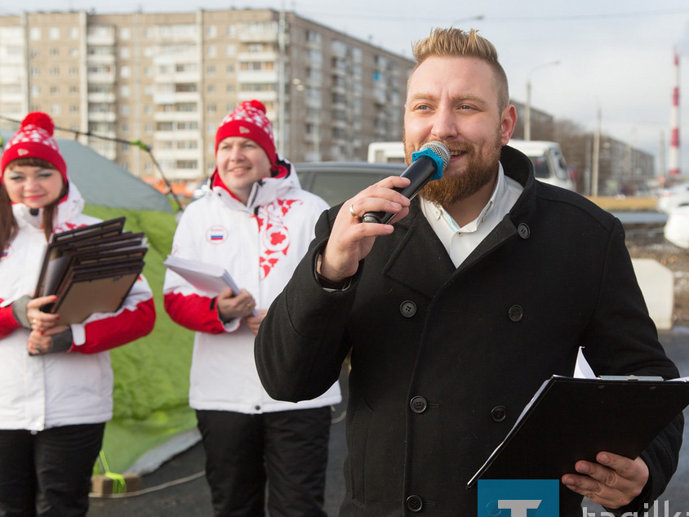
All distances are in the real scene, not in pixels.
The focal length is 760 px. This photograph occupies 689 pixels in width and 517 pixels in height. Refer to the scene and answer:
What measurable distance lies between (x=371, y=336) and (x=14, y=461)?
6.72 feet

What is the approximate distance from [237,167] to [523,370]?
202 centimetres

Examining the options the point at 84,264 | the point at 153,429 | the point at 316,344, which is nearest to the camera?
the point at 316,344

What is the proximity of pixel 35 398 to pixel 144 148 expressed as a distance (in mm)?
3325

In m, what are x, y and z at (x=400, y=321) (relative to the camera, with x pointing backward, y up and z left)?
(-1.80, -0.15, -0.13)

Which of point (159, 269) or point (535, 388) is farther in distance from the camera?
point (159, 269)

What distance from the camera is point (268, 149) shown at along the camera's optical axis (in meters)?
3.58

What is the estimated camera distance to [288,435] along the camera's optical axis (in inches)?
126

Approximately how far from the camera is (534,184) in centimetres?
191

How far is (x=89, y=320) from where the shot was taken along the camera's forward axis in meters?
3.27

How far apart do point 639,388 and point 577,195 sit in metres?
0.72

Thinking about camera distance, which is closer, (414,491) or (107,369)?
(414,491)

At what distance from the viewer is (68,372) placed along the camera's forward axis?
3.25m

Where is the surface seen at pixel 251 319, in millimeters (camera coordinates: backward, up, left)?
(-3183, -257, 389)

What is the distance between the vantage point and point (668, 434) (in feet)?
5.93

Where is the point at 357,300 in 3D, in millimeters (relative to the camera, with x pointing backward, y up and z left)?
(-1841, -101, -33)

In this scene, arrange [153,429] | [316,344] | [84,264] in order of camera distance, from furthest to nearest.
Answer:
[153,429] → [84,264] → [316,344]

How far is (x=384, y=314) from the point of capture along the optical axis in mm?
1812

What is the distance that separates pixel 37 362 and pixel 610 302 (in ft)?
7.96

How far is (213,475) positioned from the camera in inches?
129

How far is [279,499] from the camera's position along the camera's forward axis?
322 centimetres

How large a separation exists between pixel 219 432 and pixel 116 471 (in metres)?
2.05
